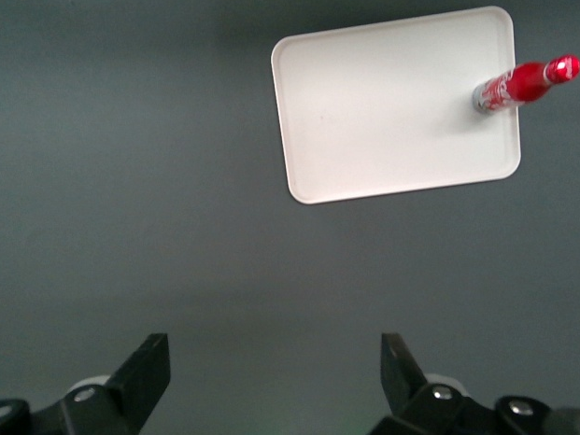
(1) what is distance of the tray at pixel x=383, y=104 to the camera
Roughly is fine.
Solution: 57 centimetres
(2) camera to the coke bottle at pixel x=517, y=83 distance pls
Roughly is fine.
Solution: 45 centimetres
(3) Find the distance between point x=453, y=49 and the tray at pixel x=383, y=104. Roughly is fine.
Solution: 13 centimetres
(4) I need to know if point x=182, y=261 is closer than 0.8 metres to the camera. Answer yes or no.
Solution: yes
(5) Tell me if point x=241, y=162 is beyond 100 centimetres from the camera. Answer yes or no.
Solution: no
